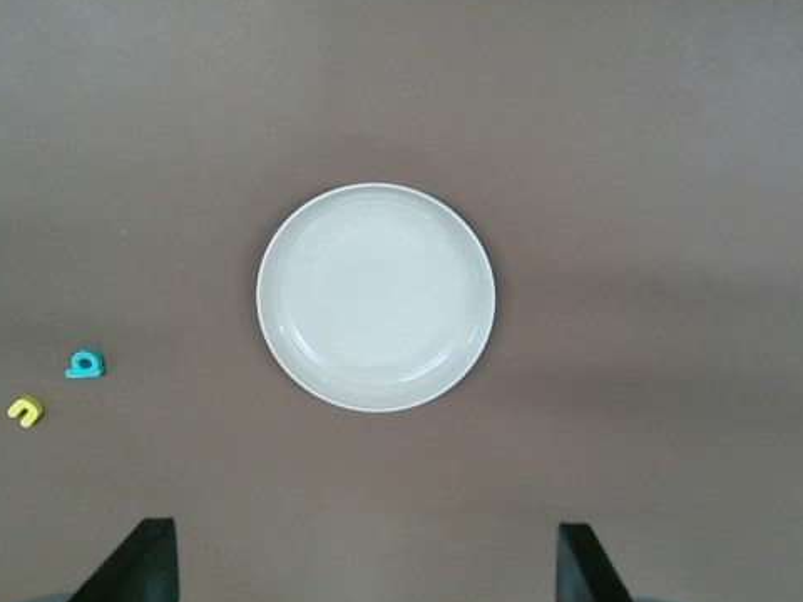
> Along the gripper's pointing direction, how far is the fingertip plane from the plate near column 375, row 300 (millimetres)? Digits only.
402
